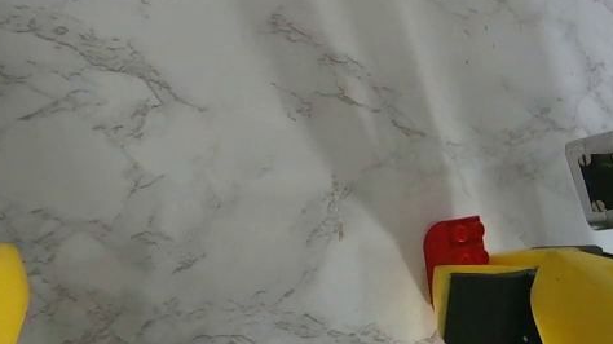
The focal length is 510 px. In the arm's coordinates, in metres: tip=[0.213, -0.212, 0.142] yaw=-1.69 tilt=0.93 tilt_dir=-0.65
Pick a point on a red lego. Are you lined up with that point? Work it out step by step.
Red lego: pixel (454, 241)
Where the gripper would land if lowered vertically: (97, 254)
Error right in the image ≈ 0.187 m
Error up in the image ≈ 0.007 m
Image right, in the arm's axes = (cos(yaw), sin(yaw)) = (cos(-1.69), sin(-1.69)) = (-0.119, -0.993)
Image up, in the arm's axes = (-sin(yaw), cos(yaw)) = (0.993, -0.119)
Move = error right · image right + error up · image up = 0.187 · (-0.119, -0.993) + 0.007 · (0.993, -0.119) = (-0.015, -0.187) m
Goal = tip + move = (0.213, -0.212) + (-0.015, -0.187) = (0.198, -0.399) m
Distance to move = √((-0.015)² + (-0.187)²) = 0.188 m
Lined up (within 0.02 m)? 0.188 ≥ 0.02, so no
